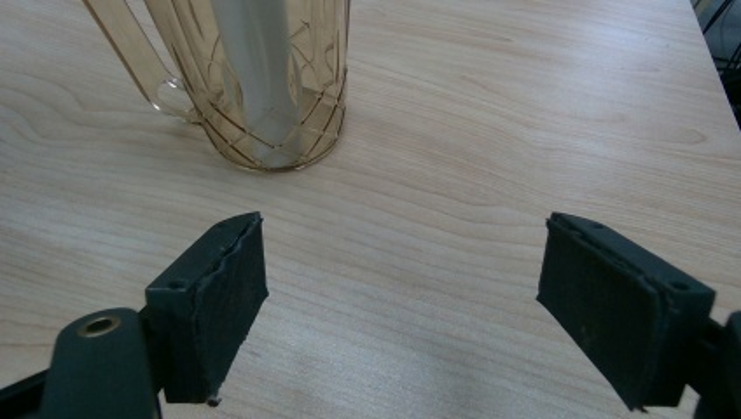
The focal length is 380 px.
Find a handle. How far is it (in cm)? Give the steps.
Position in the image: (116, 21)
Edge pixels: (127, 70), (155, 51)
Apparent size = sqrt((155 - 127)^2 + (70 - 51)^2) = 34 px
Actual size ≈ 1.5 cm
Depth = focal length * actual size / apparent size = 380 * 1.5 / 34 = 16.8 cm
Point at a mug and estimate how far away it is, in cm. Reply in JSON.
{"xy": [257, 49], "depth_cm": 13.7}
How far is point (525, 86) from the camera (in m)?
0.23
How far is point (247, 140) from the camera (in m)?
0.17
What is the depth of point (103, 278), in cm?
14.7
